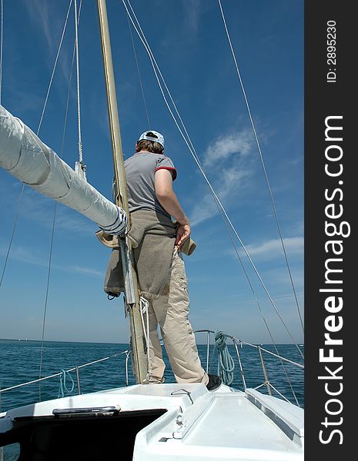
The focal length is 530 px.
Of the two, the white rope located at <145, 327> and the coiled rope located at <224, 359>, the one nearest the camera is the white rope.
Measured from the camera, the beige cargo pants located at <174, 331> is 3.0m away.
From one end to the other, the coiled rope located at <224, 359> is roughly 0.4m.
